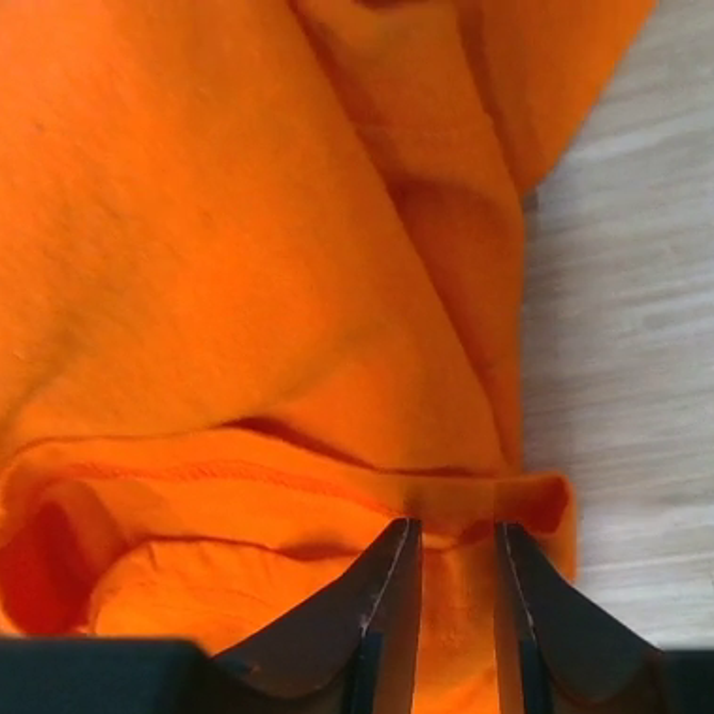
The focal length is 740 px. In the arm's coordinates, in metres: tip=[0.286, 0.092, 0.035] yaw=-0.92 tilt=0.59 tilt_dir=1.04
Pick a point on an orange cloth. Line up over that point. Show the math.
Orange cloth: pixel (193, 245)
Where the gripper would land: (452, 539)
Gap right in the image: about -0.031 m
Gap up in the image: about 0.059 m
Image right, in the arm's axes = (cos(yaw), sin(yaw)) = (cos(-0.92), sin(-0.92)) = (0.606, -0.796)
Image up, in the arm's axes = (-sin(yaw), cos(yaw)) = (0.796, 0.606)
Move = gap right * image right + gap up * image up = -0.031 * (0.606, -0.796) + 0.059 * (0.796, 0.606) = (0.028, 0.060) m
Target = tip + move = (0.286, 0.092) + (0.028, 0.060) = (0.314, 0.152) m
Distance to move = sqrt(0.028^2 + 0.060^2) = 0.066 m
Already lined up (within 0.02 m)? 0.066 >= 0.02, so no
